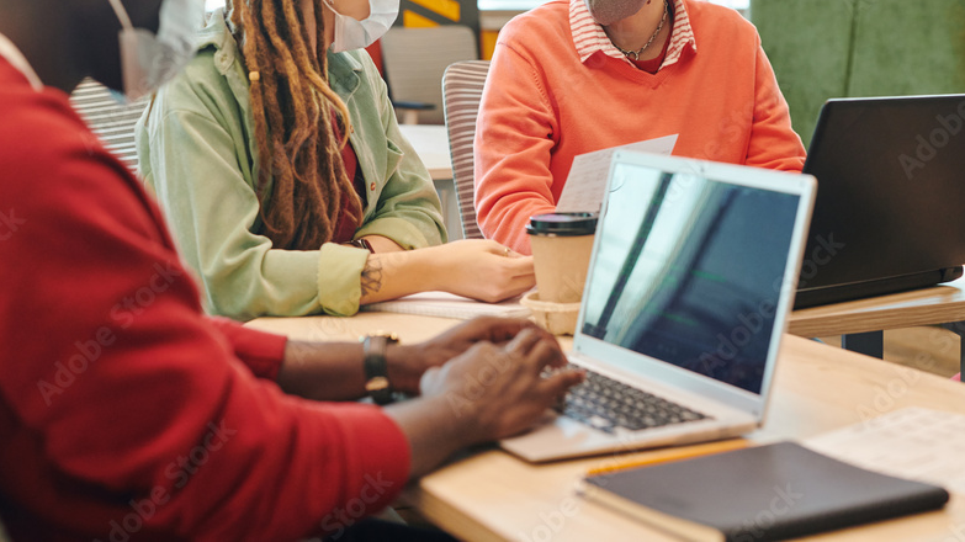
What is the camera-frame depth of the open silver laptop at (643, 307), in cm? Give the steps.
Edge pixels: (700, 160), (627, 451)
Real span across the line of sight ~ 26.6 cm
Apparent span = sqrt((700 - 627)**2 + (451 - 160)**2) = 300 px
Focal length ~ 1080 px
Depth = focal length * real span / apparent span = 1080 * 26.6 / 300 = 95.8 cm
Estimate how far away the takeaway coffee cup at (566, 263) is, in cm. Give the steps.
Edge pixels: (561, 212), (561, 302)
Real span across the line of sight ~ 10.3 cm
Apparent span = 302 - 212 = 90 px
Depth = focal length * real span / apparent span = 1080 * 10.3 / 90 = 123.6 cm
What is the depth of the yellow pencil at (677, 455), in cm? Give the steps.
Edge pixels: (586, 470), (748, 441)
Real span across the line of sight ~ 13.1 cm
Apparent span = sqrt((748 - 586)**2 + (470 - 441)**2) = 165 px
Depth = focal length * real span / apparent span = 1080 * 13.1 / 165 = 85.7 cm
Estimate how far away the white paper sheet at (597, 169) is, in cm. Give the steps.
Edge pixels: (577, 212), (675, 134)
Real span across the line of sight ~ 16.0 cm
Apparent span = sqrt((675 - 577)**2 + (212 - 134)**2) = 125 px
Depth = focal length * real span / apparent span = 1080 * 16.0 / 125 = 138.2 cm
